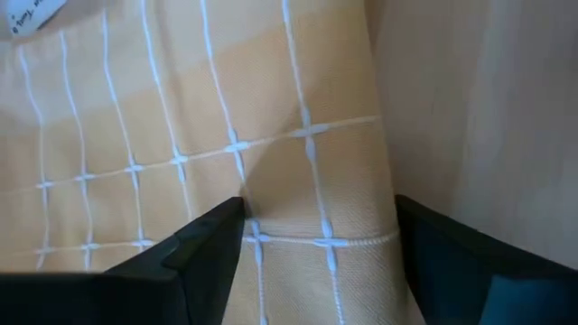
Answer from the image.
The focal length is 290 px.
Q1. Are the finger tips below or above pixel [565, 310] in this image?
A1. above

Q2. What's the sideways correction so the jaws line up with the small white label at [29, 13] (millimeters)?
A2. left 161 millimeters

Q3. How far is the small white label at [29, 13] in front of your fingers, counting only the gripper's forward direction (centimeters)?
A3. ~9.3 centimeters

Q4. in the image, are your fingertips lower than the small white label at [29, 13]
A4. yes

